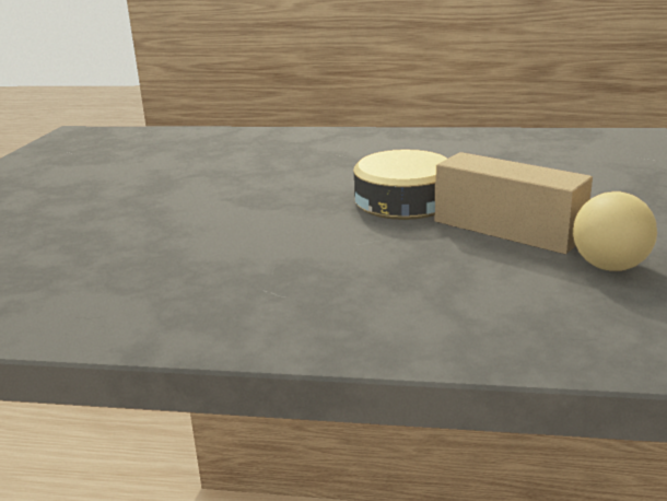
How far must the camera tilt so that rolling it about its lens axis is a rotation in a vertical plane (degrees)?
25 degrees.
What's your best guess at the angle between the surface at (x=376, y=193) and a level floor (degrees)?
90 degrees.
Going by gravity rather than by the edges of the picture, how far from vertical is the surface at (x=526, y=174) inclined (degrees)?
90 degrees.
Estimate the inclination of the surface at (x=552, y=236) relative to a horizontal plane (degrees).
90 degrees.
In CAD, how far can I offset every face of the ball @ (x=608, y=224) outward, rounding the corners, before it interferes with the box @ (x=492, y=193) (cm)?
0.5 centimeters.
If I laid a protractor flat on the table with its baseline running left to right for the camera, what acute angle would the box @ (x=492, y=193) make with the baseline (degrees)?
39 degrees.
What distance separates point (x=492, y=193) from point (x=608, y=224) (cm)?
9.7 centimeters.
